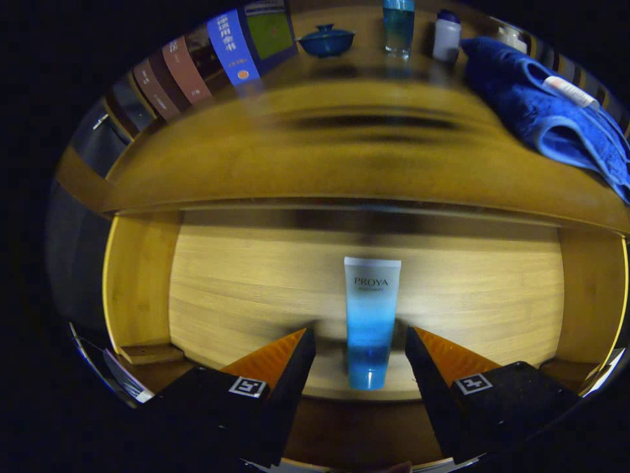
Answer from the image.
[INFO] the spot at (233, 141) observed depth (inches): 4.6
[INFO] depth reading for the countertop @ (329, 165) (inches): 3.6
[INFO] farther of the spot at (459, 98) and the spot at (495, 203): spot at (459, 98)
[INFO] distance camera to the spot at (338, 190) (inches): 3.4
